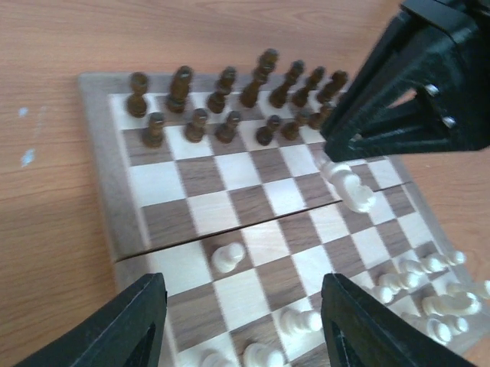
> where's the pawn at [194, 131] from the tool tip, lateral vertical and depth
(Unit: m)
left 0.04, then up 0.01, then forward 0.14
> Quick sanity check: is the board at [181, 199] closer than 0.16 meters to the end effector tips? Write 1 for yes and 0 for no.
1
